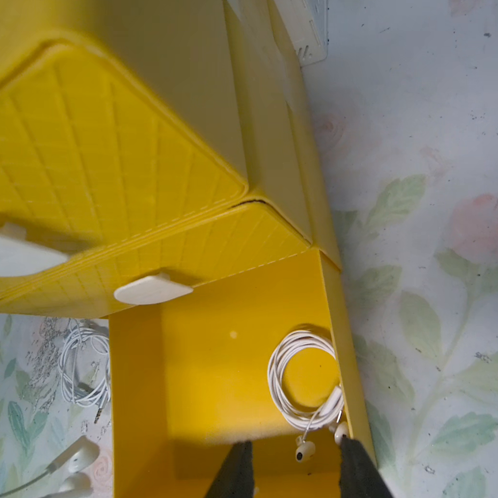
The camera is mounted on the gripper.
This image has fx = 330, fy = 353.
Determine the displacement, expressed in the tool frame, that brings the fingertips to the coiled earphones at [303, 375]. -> 1.2 cm right; 9.8 cm down; 13.4 cm forward.
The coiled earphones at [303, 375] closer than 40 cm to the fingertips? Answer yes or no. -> Yes.
